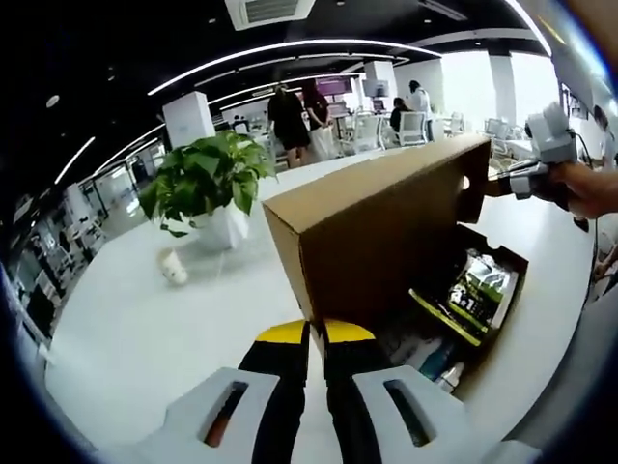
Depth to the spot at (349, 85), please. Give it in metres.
About 2.787 metres.
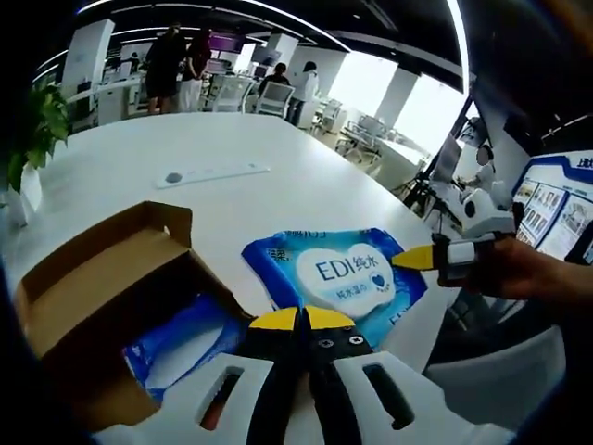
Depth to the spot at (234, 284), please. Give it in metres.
About 0.254 metres.
